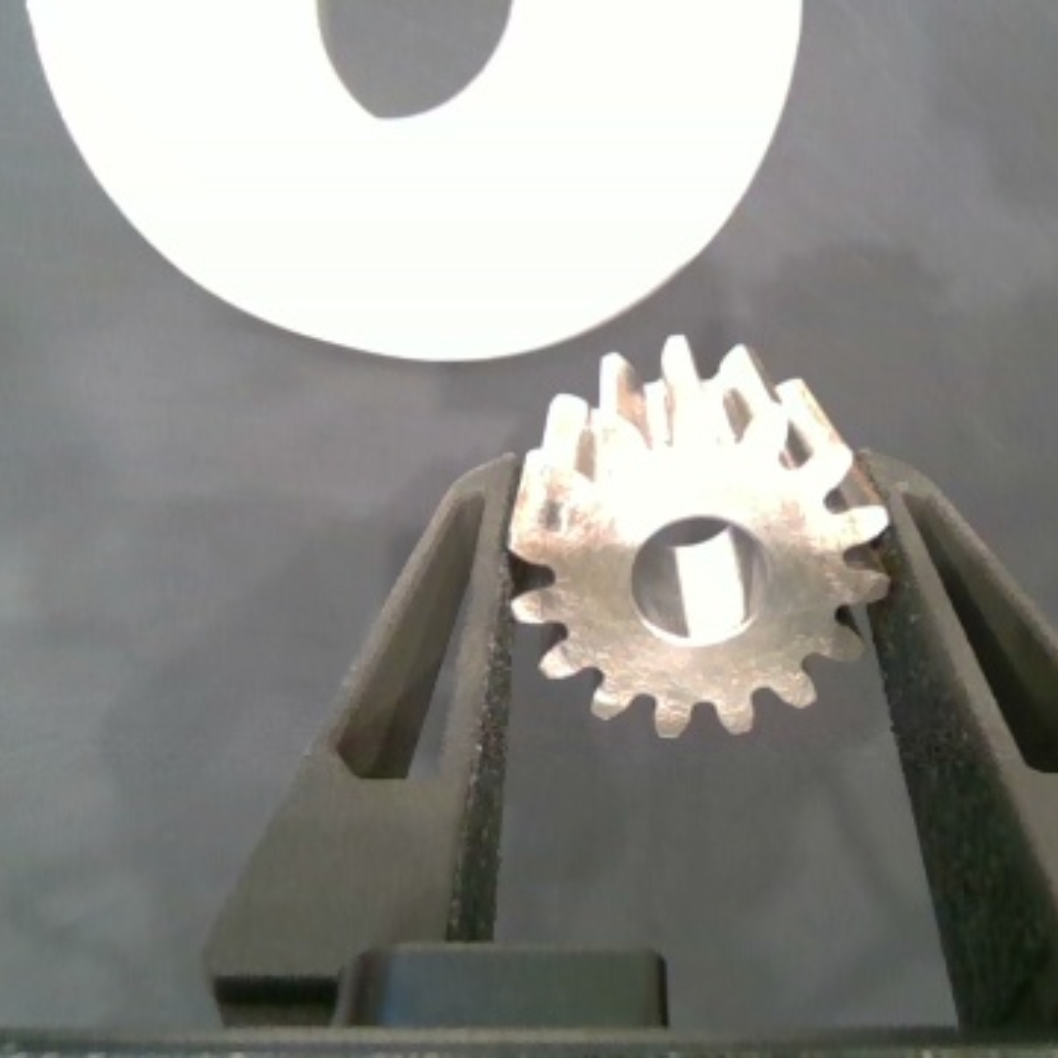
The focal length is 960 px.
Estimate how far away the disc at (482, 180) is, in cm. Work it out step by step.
Actual size ≈ 13.0 cm
Endpoints: (98, 180), (750, 180)
Apparent size = 750 - 98 = 652 px
Distance from the camera = focal length · actual size / apparent size = 960 · 13.0 / 652 = 19.1 cm
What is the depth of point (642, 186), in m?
0.187
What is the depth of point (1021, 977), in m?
0.071
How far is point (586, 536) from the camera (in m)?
0.102
